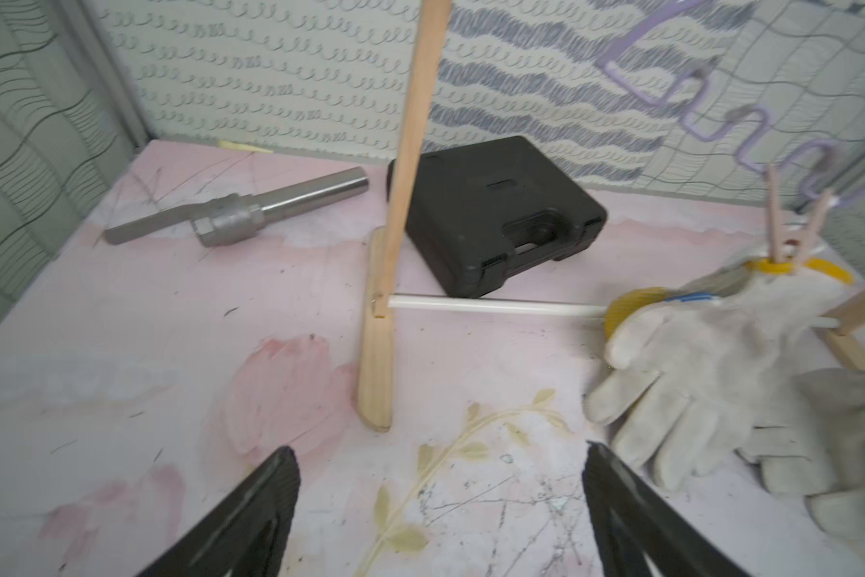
How far should the hand move laterally to line up with the black plastic case located at (495,214)? [mm]

right: 62

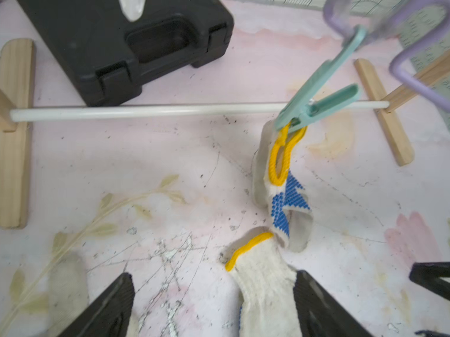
How far should the hand move laterally to line up with the white rod located at (149,110)? [mm]

left: 81

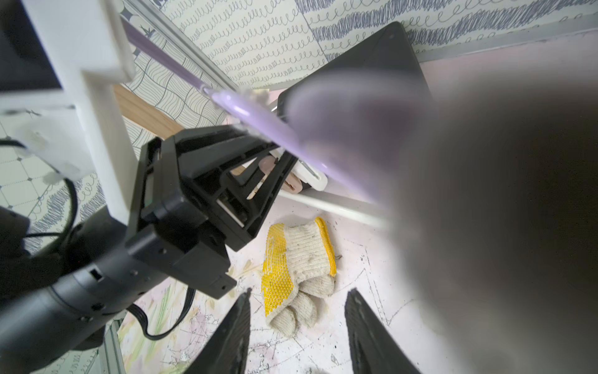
How far should the hand move laterally to line up with the yellow-dotted palm located at (291,269)? [mm]

left: 9

